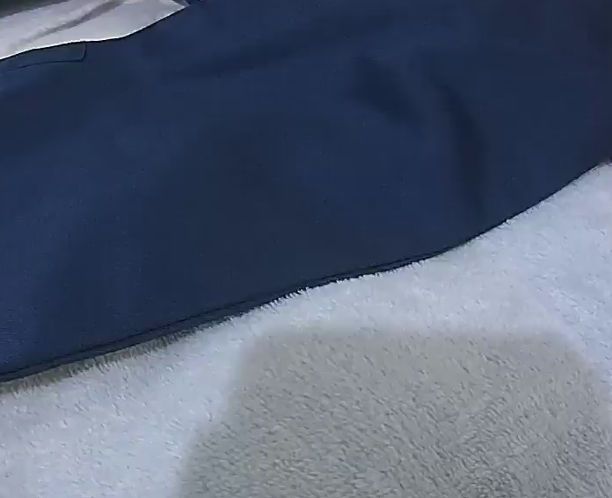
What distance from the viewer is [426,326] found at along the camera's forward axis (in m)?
0.141

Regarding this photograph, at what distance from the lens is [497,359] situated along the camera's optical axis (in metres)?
0.135

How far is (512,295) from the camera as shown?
0.504ft

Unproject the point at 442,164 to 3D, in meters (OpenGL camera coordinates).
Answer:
(0.048, 0.030, -0.183)

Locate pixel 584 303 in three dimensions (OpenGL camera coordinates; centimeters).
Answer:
(8.8, -1.3, -15.3)

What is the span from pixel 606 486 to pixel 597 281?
0.075 m

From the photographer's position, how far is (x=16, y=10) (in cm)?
36.0

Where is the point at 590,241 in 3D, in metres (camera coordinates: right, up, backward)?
(0.105, 0.007, -0.179)

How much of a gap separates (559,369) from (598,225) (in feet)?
0.267

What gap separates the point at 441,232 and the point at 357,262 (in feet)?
0.111

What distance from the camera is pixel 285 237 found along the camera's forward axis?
0.502 feet

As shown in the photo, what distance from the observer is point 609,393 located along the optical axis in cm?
13.0

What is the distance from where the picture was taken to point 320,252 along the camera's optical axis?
0.153 meters

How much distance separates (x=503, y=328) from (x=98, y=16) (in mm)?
321

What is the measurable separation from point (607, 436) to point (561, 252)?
7.0cm

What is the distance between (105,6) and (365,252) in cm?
31.2

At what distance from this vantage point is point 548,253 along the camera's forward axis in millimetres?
169

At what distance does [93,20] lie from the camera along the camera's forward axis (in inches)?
12.44
